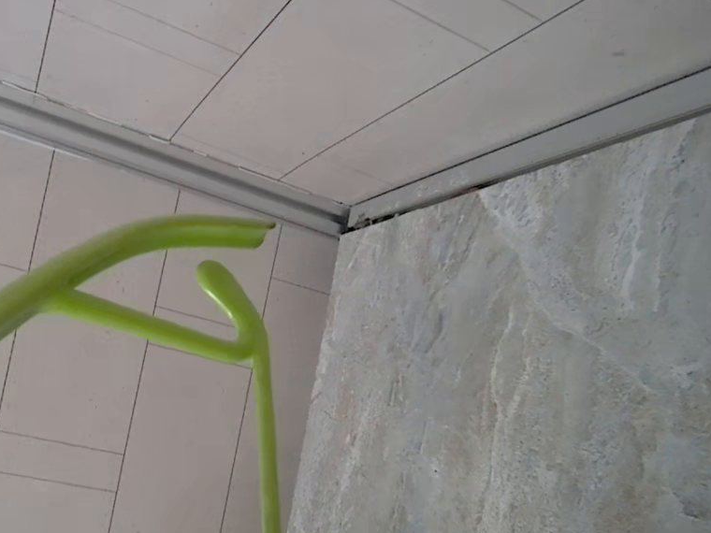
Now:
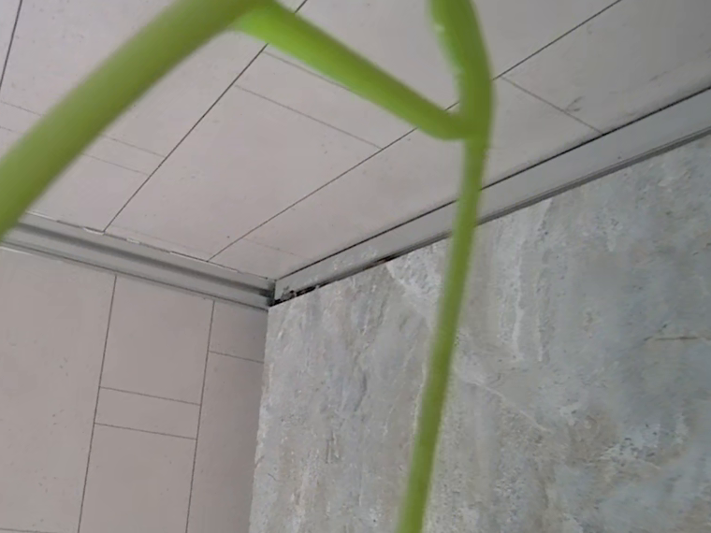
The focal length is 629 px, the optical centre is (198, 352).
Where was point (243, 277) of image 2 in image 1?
[315, 200]
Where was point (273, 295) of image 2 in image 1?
[346, 222]
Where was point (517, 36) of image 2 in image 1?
out of view
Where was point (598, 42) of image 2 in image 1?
out of view
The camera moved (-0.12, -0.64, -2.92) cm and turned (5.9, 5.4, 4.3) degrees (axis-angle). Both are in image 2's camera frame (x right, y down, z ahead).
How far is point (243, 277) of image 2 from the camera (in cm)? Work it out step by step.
Match in image 1: (315, 200)
Lens distortion: small, but non-square pixels can throw off triangulation
Estimated depth ~ 74.5 cm
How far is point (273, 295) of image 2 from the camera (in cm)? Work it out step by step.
Match in image 1: (346, 222)
Lens distortion: small, but non-square pixels can throw off triangulation
Estimated depth ~ 75.0 cm
